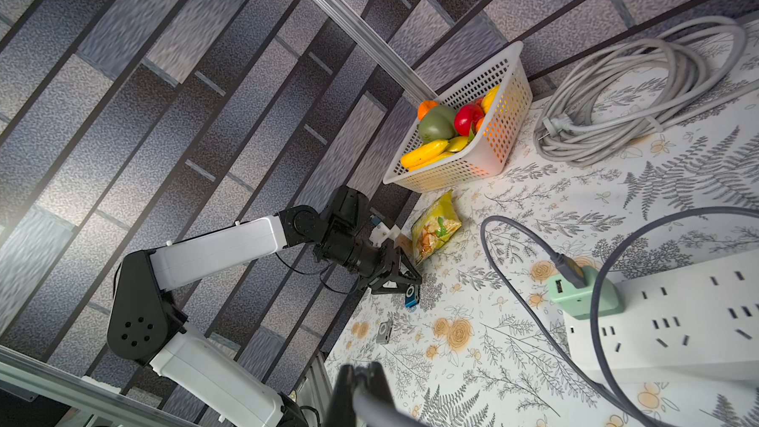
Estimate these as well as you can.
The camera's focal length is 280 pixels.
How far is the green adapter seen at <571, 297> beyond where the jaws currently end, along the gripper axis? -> Estimated 13.9 cm.
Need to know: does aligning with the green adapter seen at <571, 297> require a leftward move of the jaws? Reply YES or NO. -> NO
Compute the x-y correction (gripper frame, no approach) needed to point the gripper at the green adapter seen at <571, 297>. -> You'd move 19.2 cm to the right and 8.7 cm down.
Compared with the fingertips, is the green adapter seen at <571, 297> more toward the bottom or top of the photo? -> The green adapter seen at <571, 297> is nearer the top of the photo than the fingertips.
